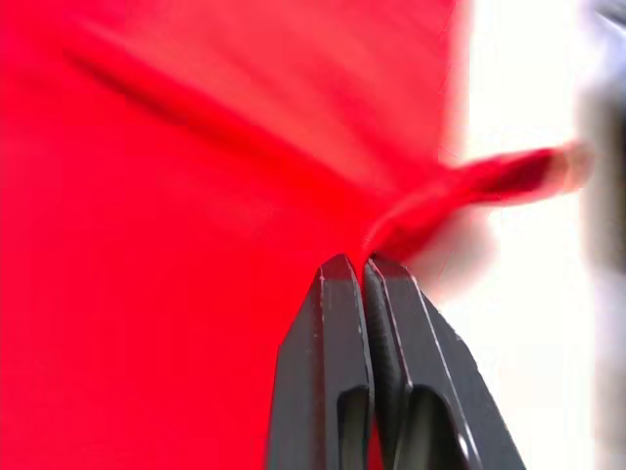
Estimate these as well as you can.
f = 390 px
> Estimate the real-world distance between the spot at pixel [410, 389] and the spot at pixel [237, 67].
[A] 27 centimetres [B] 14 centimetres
[B] 14 centimetres
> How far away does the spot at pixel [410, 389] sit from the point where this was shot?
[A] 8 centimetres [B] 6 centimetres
[B] 6 centimetres
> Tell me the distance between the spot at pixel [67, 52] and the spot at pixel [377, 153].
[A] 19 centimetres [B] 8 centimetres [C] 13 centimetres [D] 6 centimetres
[C] 13 centimetres
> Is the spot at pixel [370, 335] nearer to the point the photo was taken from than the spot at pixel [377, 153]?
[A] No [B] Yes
[B] Yes
